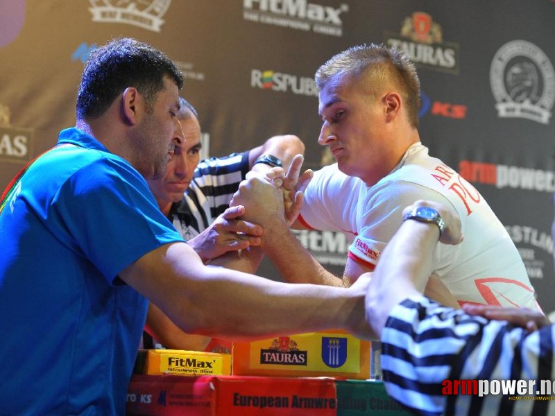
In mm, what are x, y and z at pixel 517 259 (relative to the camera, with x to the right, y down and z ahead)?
(669, 144, 1940)

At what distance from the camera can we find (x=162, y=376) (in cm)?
134

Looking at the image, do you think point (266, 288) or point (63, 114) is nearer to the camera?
point (266, 288)

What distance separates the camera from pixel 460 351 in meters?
0.94

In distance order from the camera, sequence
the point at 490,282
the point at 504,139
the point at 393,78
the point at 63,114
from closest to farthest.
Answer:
the point at 490,282 → the point at 393,78 → the point at 63,114 → the point at 504,139

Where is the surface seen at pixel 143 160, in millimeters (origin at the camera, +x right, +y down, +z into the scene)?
(-322, -114, 1670)

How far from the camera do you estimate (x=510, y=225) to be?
4121 mm

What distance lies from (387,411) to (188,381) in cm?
36

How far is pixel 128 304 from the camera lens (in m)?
1.44

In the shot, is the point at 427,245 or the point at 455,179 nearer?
the point at 427,245

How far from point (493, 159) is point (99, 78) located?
119 inches

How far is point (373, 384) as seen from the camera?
4.09ft

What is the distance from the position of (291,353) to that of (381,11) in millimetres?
3009

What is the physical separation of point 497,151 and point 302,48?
4.47 feet

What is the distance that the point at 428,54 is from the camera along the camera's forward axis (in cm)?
405

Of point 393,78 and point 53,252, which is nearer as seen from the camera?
point 53,252

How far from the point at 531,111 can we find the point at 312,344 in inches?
135

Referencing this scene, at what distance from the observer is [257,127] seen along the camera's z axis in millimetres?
3615

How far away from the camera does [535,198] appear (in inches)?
167

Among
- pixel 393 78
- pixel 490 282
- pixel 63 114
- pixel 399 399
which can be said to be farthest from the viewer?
pixel 63 114

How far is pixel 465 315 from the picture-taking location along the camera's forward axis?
1.01m

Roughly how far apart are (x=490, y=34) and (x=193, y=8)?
1.87 metres

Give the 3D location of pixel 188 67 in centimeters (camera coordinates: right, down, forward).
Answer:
(-45, -70, 348)
